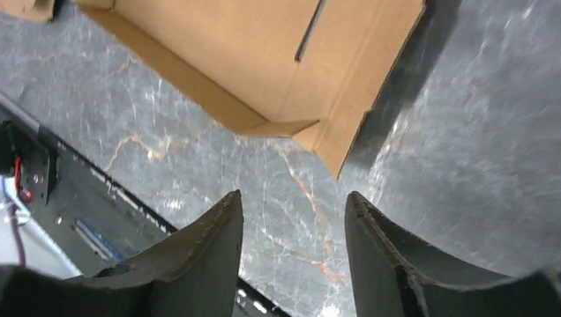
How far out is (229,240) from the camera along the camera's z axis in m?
0.119

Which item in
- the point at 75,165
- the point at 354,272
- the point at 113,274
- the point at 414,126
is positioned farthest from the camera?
the point at 75,165

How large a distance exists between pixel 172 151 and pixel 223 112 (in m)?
0.089

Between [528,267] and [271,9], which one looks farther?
[271,9]

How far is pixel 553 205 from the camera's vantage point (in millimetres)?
145

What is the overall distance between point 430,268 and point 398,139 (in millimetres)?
116

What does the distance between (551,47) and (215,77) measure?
186 mm

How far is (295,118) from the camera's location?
0.217 meters

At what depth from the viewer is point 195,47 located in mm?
263

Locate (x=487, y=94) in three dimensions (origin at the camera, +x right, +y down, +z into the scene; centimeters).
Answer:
(8.7, -2.7, 15.6)

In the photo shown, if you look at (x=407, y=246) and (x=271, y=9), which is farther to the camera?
(x=271, y=9)

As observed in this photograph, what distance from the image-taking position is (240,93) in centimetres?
24.2

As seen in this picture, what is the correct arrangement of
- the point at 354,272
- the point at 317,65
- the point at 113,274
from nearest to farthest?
the point at 113,274 < the point at 354,272 < the point at 317,65

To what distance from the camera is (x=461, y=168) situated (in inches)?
6.52

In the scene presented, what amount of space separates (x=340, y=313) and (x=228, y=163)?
0.117 meters

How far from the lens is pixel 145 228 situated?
32.6 centimetres

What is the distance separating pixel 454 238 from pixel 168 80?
18.5 centimetres

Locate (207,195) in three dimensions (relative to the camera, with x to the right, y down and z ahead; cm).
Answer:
(-5.1, 2.7, 27.4)

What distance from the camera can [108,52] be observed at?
0.337 m

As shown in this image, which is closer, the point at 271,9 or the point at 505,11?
the point at 505,11

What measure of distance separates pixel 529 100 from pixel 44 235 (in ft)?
1.633

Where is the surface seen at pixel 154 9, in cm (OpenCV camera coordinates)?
(-9.4, -11.2, 28.8)

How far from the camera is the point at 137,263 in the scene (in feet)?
0.264
